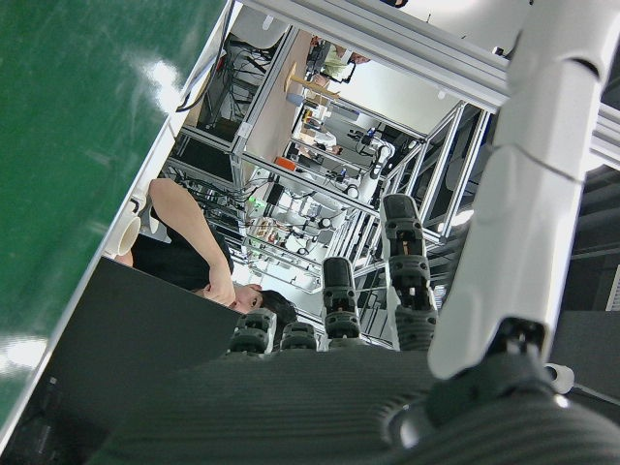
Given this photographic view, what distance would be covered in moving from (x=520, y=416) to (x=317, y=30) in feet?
1.849

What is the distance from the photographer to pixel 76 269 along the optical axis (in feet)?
0.824

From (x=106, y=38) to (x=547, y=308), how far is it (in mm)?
180

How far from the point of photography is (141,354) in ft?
1.988

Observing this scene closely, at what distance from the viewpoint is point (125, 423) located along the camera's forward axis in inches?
3.60

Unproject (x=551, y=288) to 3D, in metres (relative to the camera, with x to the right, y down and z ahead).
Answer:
(0.040, 0.009, 0.074)

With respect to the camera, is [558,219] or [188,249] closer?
[558,219]

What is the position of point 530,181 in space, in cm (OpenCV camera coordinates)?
(3.7, -0.9, 7.7)

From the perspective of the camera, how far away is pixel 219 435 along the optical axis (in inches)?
3.29

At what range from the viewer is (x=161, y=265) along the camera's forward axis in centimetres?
131.9

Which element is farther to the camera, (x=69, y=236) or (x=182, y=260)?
(x=182, y=260)

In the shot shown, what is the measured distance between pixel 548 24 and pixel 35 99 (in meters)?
0.150

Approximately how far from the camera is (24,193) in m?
0.167

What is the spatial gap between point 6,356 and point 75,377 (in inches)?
17.70

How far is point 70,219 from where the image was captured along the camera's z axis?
217 millimetres

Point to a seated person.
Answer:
[184, 246]

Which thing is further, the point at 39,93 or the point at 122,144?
the point at 122,144

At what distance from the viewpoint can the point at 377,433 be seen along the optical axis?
0.081m
